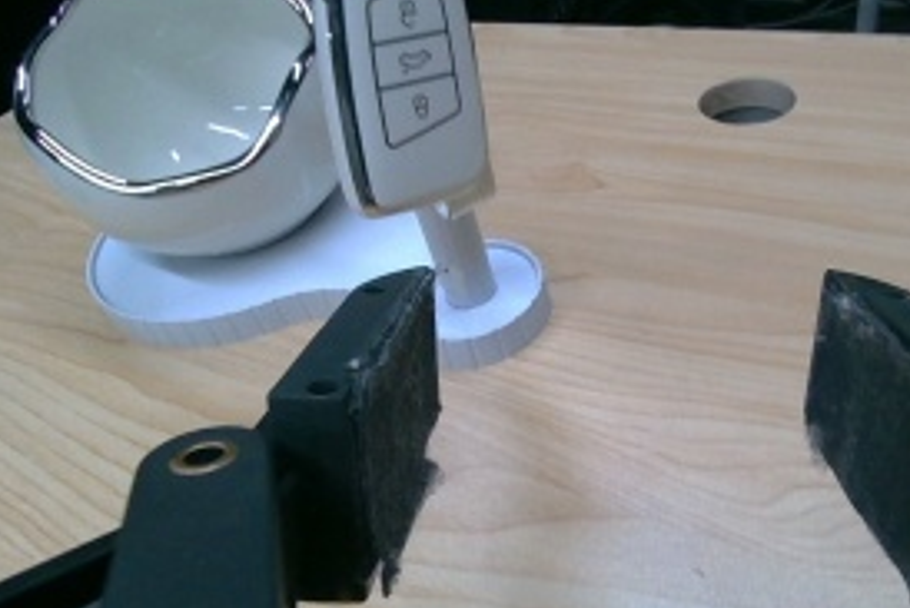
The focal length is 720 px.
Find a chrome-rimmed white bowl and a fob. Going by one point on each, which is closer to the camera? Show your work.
Chrome-rimmed white bowl: at (164, 101), depth ≈ 34.0 cm
Fob: at (400, 74), depth ≈ 17.5 cm
Depths: 17.5 < 34.0
Closer: fob
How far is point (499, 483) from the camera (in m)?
0.23
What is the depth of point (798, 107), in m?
0.37
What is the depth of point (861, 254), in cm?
28.1
